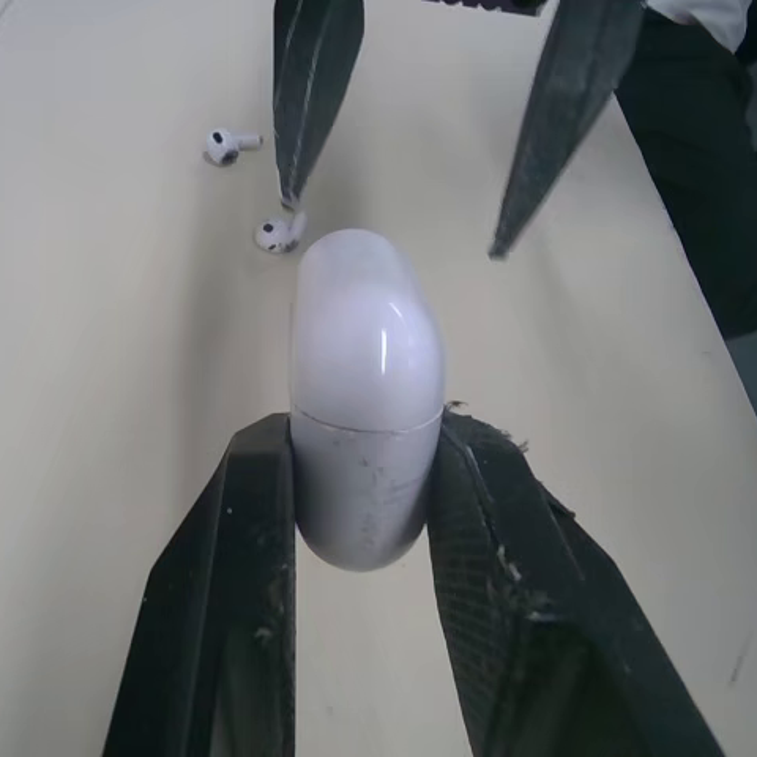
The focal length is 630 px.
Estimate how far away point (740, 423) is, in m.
0.249
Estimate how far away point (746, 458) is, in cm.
23.9
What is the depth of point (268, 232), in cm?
25.3
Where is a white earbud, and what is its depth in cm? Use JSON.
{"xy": [224, 145], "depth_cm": 27.3}
